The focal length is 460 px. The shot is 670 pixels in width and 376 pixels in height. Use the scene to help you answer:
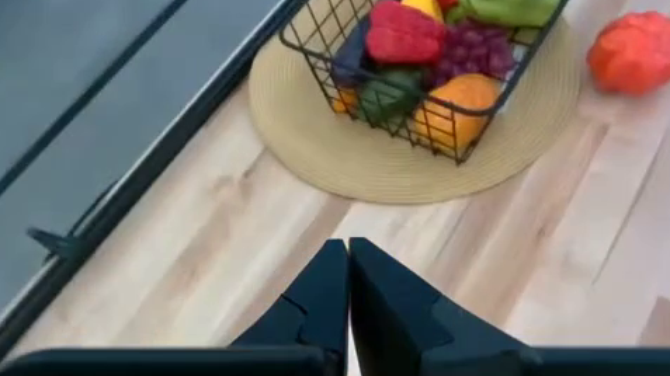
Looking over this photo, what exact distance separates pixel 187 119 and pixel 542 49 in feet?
1.386

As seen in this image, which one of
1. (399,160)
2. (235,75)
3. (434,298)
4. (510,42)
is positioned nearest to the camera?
(434,298)

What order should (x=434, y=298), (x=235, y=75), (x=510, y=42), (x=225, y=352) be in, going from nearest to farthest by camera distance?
(x=225, y=352), (x=434, y=298), (x=510, y=42), (x=235, y=75)

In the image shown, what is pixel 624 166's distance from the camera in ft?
1.461

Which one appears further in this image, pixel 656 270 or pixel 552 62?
pixel 552 62

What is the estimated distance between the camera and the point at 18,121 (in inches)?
74.81

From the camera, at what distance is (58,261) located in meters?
0.481

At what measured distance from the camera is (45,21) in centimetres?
220.5

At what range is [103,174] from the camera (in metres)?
1.673

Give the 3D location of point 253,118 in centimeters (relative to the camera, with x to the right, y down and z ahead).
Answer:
(-10.1, -8.5, 55.0)

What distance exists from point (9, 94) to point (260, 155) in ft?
6.860

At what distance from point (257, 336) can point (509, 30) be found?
0.510m

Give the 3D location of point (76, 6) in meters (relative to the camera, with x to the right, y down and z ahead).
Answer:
(-1.337, -0.940, 2.224)

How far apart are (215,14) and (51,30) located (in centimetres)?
91.4

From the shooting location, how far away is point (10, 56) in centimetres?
212.5

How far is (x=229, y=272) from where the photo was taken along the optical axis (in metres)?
0.464

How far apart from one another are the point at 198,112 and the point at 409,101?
0.851 ft

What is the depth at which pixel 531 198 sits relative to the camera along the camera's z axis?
0.446m

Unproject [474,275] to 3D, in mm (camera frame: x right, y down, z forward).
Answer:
(124, 79, 422)

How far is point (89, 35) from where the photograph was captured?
209.1 centimetres

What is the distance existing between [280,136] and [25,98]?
1.999 metres

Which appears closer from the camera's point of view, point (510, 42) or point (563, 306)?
point (563, 306)
